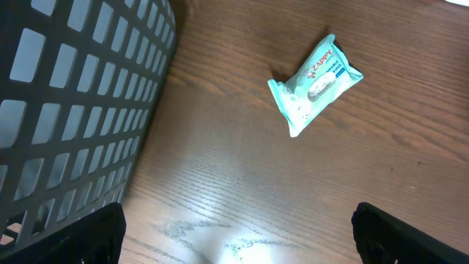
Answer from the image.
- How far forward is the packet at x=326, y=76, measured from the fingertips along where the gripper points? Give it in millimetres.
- roughly 228 mm
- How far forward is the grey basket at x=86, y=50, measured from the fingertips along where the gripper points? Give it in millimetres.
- roughly 94 mm
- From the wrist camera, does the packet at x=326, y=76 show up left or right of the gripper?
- right
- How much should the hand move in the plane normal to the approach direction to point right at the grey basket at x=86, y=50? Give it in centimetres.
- left by 10.0 cm, up by 5.2 cm
